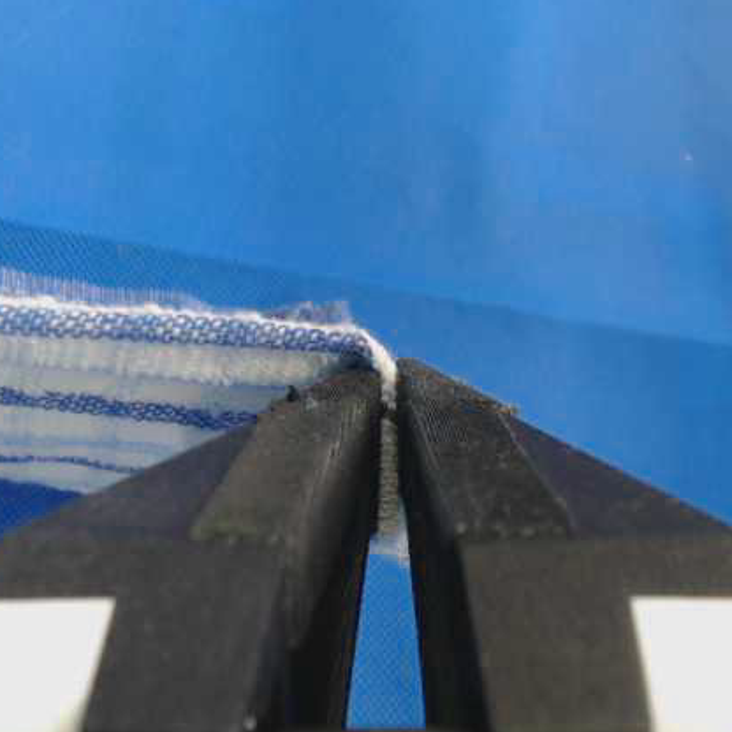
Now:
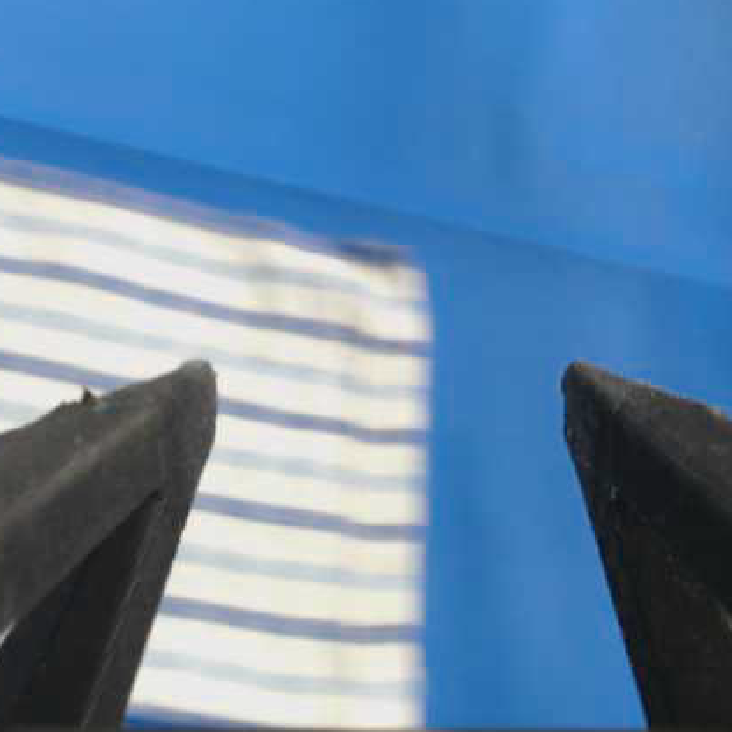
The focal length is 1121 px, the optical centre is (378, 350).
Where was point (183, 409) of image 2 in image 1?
on the gripper
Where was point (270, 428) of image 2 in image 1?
hidden
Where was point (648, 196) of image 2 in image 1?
[627, 235]
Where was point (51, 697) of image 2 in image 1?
on the gripper
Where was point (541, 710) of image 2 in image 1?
out of view
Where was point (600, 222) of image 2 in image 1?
[570, 272]
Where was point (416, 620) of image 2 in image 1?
out of view
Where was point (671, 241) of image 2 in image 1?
[656, 290]
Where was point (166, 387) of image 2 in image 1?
on the gripper
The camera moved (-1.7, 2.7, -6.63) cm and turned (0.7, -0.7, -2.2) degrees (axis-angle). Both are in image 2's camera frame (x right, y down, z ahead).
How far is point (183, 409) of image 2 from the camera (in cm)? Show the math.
In image 1: it moves with the camera, so can't triangulate
Depth ≈ 14.8 cm
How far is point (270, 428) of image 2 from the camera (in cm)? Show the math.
In image 1: hidden, so can't triangulate
Depth ≈ 29.9 cm
